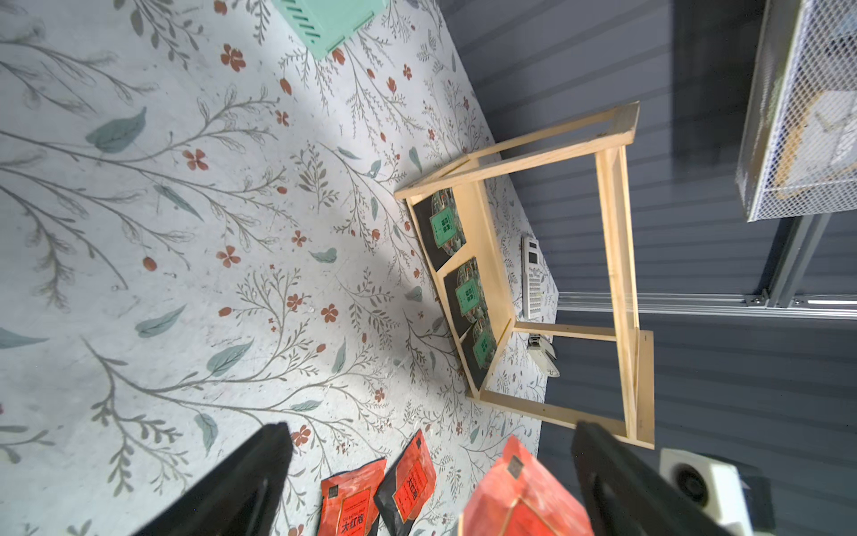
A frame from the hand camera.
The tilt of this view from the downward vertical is 52°.
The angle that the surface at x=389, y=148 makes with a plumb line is 90°.
